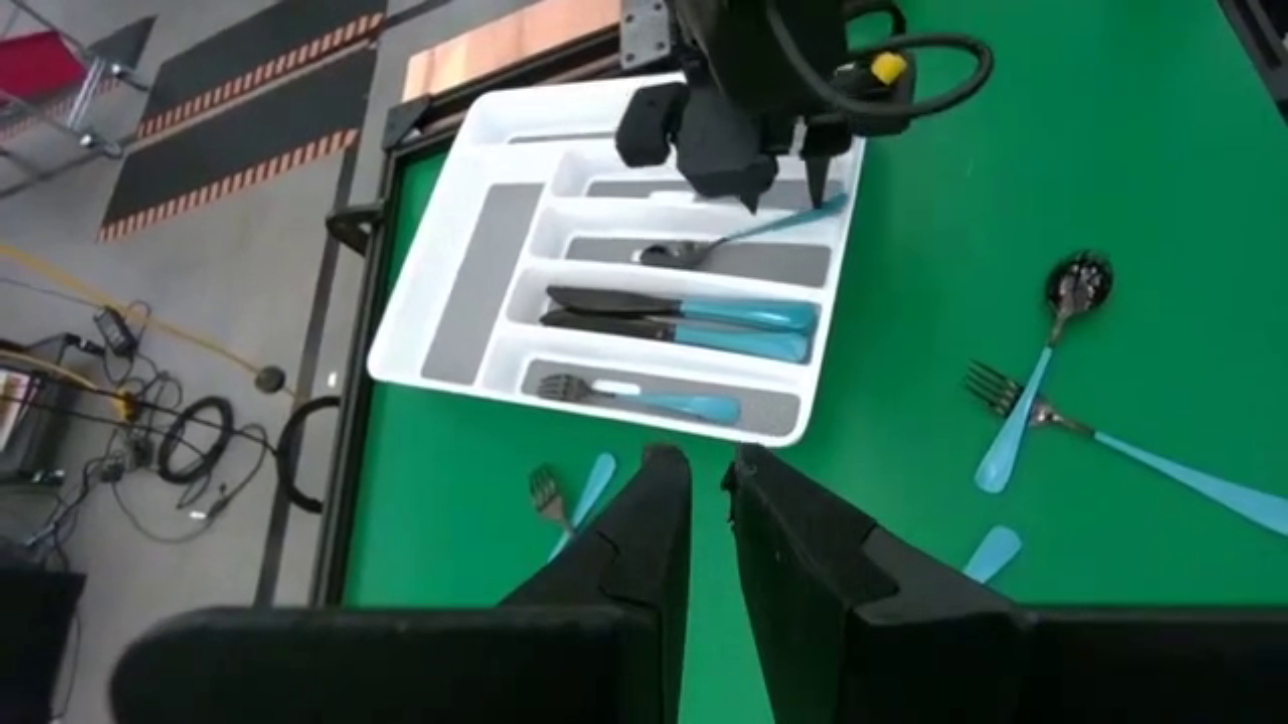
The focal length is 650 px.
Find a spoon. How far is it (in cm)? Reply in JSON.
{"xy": [1079, 280], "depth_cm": 40.0}
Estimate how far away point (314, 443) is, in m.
1.69
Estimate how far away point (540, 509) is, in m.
0.49
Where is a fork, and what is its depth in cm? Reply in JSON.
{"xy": [991, 385], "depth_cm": 40.5}
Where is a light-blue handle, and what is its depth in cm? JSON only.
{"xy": [999, 459], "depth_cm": 38.6}
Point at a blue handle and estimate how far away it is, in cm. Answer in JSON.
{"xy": [775, 344], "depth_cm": 46.1}
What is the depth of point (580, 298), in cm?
54.0
